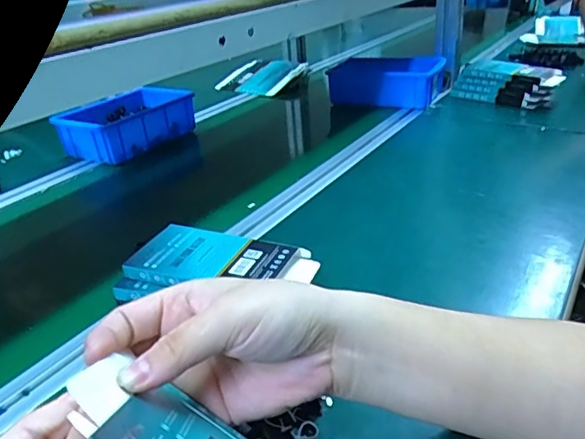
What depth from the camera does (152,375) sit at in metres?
0.23

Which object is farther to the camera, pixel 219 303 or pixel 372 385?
pixel 372 385

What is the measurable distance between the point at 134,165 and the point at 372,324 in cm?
61.2

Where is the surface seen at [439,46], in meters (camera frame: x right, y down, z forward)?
(0.292, -0.345, 1.043)

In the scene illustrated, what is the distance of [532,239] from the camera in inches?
20.59

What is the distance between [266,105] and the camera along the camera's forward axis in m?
1.06

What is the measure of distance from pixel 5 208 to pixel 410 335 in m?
0.60

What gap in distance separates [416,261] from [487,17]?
2361 mm

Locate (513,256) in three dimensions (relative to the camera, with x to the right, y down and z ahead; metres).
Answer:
(0.212, 0.035, 0.503)

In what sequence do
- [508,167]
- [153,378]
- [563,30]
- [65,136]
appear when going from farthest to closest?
[563,30] → [65,136] → [508,167] → [153,378]

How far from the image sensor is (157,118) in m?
0.83

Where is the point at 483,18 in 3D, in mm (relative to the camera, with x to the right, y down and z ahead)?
(924, -972, 2531)

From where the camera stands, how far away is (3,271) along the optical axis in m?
0.57

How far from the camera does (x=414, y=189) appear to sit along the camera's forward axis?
25.90 inches

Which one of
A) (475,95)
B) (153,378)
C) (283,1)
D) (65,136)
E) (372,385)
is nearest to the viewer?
(153,378)

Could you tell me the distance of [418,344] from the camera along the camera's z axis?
0.919 feet

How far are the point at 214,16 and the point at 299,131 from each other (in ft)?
2.29

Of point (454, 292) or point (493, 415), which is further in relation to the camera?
point (454, 292)

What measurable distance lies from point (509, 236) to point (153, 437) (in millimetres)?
433

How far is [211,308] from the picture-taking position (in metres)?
0.24

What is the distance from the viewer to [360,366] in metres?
0.27

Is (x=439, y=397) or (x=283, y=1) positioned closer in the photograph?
(x=439, y=397)

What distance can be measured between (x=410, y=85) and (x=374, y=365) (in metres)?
0.72
